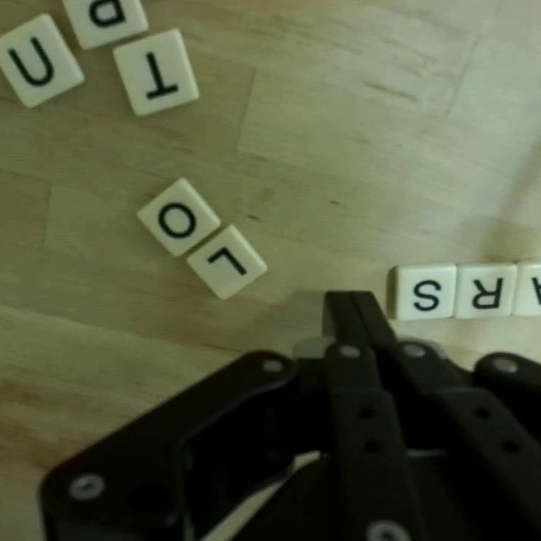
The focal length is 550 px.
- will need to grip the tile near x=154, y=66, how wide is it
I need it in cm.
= 1.9
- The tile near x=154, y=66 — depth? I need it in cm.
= 14.9
